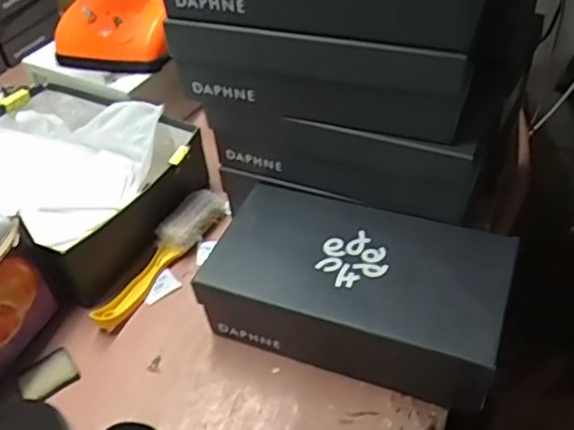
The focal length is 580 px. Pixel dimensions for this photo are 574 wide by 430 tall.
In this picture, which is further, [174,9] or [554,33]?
[554,33]

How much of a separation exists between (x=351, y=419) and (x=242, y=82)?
35.5 cm

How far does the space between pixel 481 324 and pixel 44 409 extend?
0.423 metres

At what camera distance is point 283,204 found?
655 millimetres

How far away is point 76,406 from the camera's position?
592 mm

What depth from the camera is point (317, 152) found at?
0.621 m

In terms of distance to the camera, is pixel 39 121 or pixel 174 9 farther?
pixel 39 121

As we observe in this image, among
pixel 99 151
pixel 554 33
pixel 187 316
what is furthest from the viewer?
pixel 554 33

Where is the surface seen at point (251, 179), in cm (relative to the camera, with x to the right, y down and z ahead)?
(-4.2, -4.2, 69.5)

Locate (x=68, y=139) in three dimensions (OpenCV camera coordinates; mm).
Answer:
(-303, -105, 807)

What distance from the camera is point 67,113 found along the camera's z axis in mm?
843

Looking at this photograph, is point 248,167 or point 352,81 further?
point 248,167

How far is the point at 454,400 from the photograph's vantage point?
553 mm

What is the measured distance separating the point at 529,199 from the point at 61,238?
766 mm

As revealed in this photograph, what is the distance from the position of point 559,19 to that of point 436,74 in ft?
2.171

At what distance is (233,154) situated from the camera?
0.682 meters

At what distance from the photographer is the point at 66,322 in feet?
2.165

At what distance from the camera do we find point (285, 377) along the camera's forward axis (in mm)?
607

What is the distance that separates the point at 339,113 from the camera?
0.577 meters

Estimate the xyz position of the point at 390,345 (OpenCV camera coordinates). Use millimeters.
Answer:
(94, 119, 530)

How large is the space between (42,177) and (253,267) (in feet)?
1.220

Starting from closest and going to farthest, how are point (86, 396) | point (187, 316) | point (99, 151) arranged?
point (86, 396)
point (187, 316)
point (99, 151)

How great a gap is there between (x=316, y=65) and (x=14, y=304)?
0.393 meters
